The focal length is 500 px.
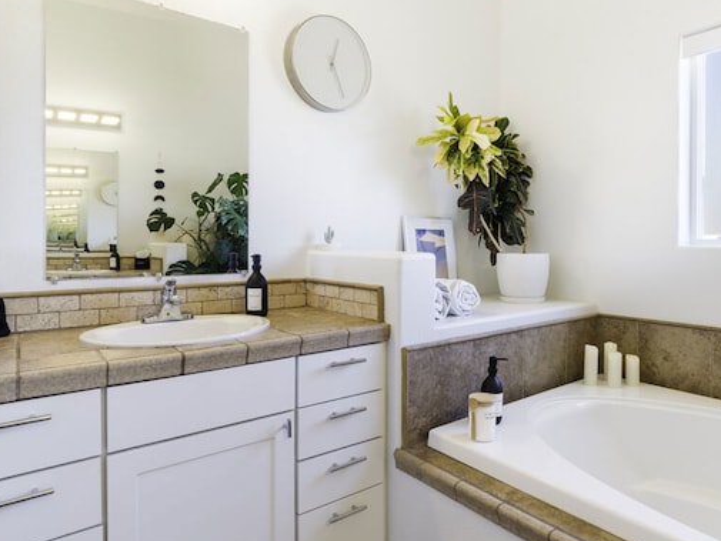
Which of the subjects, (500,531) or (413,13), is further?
(413,13)

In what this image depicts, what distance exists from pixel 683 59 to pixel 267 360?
203cm

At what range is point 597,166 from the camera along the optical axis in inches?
90.0

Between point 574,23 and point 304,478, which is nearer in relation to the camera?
point 304,478

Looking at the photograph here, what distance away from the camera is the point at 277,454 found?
1.43 m

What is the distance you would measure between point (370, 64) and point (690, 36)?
52.4 inches

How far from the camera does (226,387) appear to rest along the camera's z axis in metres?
1.33

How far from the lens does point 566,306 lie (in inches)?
86.2

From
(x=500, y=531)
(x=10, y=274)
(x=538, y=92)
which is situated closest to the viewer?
(x=500, y=531)

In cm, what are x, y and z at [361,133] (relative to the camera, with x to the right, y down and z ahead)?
(1, -62, 229)

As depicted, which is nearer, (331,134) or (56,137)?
(56,137)

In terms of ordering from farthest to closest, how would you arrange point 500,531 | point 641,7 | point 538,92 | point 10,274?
point 538,92, point 641,7, point 10,274, point 500,531

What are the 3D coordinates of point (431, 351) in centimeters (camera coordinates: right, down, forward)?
(25, 28, 167)

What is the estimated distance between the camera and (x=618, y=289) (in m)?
2.22

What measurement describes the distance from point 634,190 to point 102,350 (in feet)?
6.98

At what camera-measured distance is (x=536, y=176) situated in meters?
2.57

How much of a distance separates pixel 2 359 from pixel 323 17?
1690 millimetres

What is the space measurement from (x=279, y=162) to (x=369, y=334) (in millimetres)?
861

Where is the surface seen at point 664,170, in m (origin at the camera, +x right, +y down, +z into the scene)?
(1.29, -0.42, 2.03)

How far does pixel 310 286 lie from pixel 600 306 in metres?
1.37

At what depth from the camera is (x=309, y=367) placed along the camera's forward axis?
148cm

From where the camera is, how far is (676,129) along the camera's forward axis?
1988 millimetres

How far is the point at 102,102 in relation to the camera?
1.71 metres
